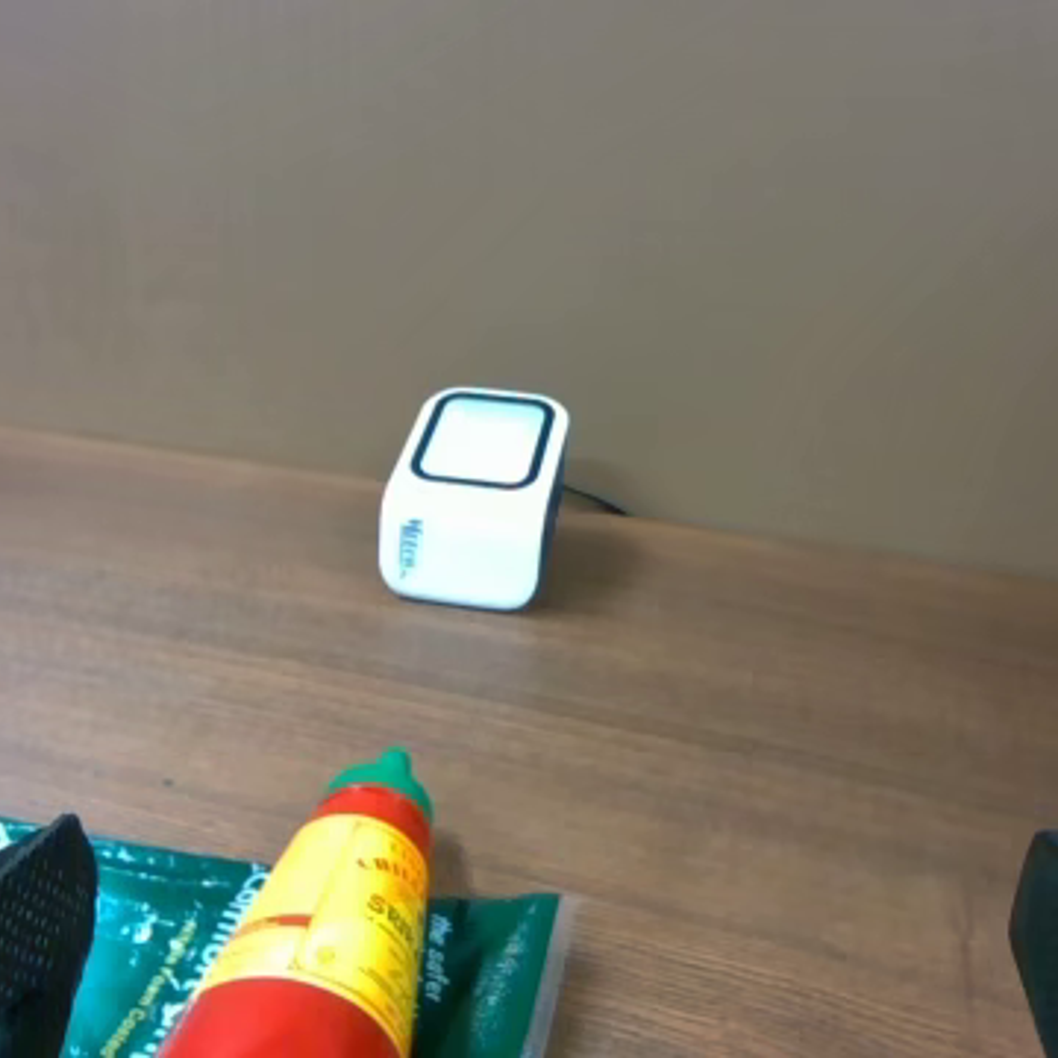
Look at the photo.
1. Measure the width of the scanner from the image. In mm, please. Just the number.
94
